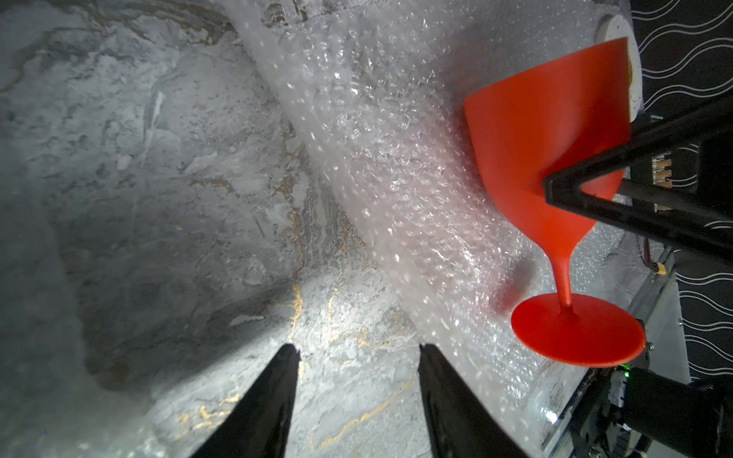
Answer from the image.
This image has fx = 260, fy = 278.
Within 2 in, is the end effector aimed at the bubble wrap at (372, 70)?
no
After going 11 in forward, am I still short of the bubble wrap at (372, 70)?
no
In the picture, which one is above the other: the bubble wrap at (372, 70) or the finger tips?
the bubble wrap at (372, 70)
